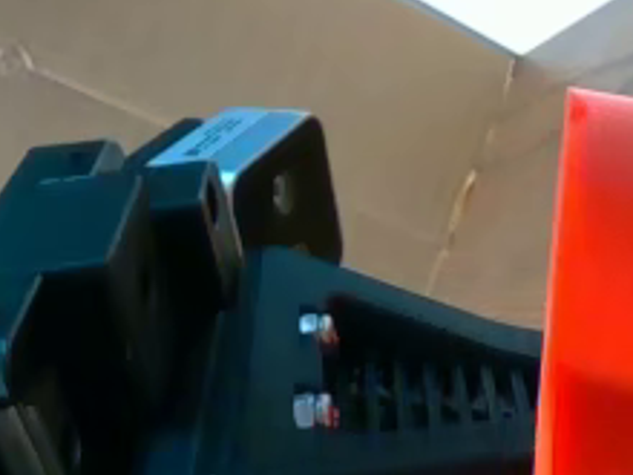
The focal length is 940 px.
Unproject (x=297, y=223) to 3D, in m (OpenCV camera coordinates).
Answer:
(-0.003, -0.003, 0.195)

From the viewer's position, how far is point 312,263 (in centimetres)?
16.0

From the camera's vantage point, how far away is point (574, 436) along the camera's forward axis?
0.09 meters

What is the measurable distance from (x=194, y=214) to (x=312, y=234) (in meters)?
0.06

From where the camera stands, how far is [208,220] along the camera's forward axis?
0.15 metres

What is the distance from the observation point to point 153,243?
0.14m

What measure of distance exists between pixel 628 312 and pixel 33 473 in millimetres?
71

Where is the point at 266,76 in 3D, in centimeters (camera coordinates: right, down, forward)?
(-4.1, -15.0, 92.7)

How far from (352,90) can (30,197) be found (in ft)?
2.68

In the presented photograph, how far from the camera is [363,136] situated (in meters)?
0.94

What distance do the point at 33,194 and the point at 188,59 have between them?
2.603 ft

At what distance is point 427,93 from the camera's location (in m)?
0.95

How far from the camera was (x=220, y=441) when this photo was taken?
0.12 m

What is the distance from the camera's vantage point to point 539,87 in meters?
0.88

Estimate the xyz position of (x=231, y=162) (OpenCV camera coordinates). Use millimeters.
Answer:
(-14, -13, 179)

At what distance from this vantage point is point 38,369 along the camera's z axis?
115 millimetres
